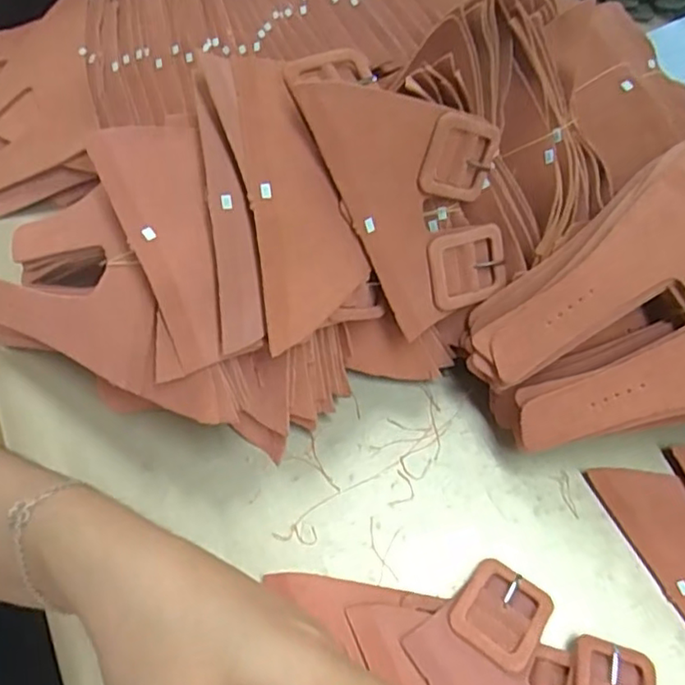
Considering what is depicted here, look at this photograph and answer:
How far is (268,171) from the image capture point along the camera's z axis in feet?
1.114

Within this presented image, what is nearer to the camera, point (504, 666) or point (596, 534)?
point (504, 666)

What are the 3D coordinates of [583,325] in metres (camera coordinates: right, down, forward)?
(0.136, -0.010, 0.356)

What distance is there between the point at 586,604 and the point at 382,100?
0.312 metres

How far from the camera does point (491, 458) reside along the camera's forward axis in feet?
1.363

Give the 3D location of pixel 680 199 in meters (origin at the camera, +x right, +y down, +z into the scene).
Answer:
(0.193, -0.081, 0.360)

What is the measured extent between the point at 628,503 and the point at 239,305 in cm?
27.2

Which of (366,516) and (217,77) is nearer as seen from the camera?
(217,77)

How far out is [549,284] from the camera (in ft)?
1.190

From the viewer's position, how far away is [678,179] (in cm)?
36.4

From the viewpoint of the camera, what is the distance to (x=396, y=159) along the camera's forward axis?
1.166ft

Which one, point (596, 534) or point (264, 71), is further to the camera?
point (596, 534)

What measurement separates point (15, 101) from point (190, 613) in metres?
0.476

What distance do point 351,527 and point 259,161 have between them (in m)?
0.227

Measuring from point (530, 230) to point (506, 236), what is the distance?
21 millimetres

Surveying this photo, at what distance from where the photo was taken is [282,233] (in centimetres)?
34.5

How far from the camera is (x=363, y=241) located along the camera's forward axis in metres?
0.361

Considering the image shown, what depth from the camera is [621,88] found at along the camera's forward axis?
0.447 meters

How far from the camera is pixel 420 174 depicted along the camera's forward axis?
14.24 inches

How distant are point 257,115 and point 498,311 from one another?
7.06 inches

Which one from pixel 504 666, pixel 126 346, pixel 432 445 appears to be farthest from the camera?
pixel 432 445

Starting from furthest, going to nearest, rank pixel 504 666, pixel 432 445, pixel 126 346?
pixel 432 445, pixel 126 346, pixel 504 666

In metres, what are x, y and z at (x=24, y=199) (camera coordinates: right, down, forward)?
(-0.259, -0.116, 0.513)
